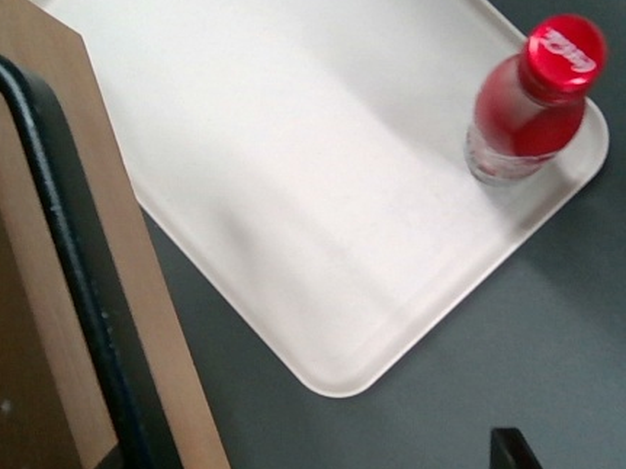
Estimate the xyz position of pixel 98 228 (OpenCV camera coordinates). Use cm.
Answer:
(-4.8, -0.1, 13.0)

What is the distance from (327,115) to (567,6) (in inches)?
7.02

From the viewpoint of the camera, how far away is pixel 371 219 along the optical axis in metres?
0.391

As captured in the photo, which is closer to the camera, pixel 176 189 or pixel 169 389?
pixel 169 389

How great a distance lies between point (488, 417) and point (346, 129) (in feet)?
0.730

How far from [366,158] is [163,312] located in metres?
0.220

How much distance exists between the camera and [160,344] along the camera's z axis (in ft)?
0.655

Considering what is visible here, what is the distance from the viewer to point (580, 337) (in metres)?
0.362

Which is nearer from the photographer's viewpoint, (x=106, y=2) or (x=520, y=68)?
(x=520, y=68)

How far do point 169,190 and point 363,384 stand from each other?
19.8 centimetres

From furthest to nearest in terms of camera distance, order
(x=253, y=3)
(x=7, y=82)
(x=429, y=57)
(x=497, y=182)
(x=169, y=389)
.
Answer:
(x=253, y=3) > (x=429, y=57) > (x=497, y=182) > (x=169, y=389) > (x=7, y=82)

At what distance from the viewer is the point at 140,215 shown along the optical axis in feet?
0.735

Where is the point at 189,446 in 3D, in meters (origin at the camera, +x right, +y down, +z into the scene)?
(-0.041, 0.072, 0.190)

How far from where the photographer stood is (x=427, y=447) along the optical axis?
0.380 metres

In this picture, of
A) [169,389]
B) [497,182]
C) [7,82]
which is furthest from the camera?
[497,182]

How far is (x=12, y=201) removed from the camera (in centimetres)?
16.1

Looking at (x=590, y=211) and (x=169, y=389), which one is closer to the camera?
(x=169, y=389)

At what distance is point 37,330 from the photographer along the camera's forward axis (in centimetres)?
15.3

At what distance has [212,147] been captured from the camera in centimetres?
41.4

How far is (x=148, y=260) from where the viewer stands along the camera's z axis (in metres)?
0.216

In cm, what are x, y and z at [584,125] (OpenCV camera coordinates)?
(18.1, -7.3, 36.0)

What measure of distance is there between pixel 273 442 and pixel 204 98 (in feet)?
0.836

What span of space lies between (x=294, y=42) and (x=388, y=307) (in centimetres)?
20.0
